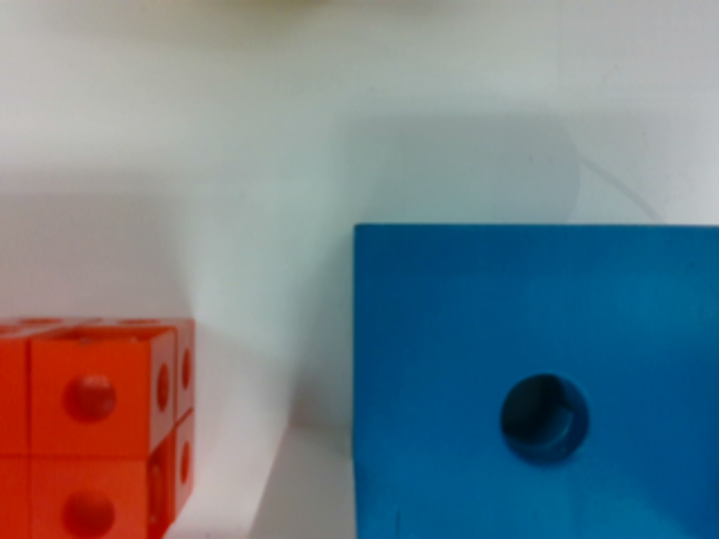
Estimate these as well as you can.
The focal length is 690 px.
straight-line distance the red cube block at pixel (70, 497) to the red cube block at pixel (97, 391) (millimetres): 17
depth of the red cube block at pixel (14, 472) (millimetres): 110
